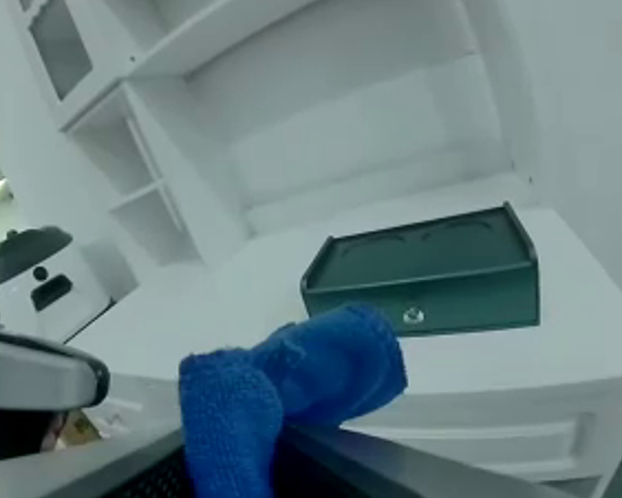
Operator: How far back from the lens is the spot at (486, 274)? Use cm. No need to be exact. Return JSON.
Robot: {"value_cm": 31}
Operator: Check if the spot at (305, 100) is closer to camera than the spot at (173, 243). Return JSON.
Robot: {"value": true}
Operator: Are the camera and the spot at (512, 316) separated by more than 68 cm? Return JSON.
Robot: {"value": false}
Operator: What's the distance from my viewpoint to the spot at (67, 40)? Use cm. No need to be exact. Return JSON.
Robot: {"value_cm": 61}
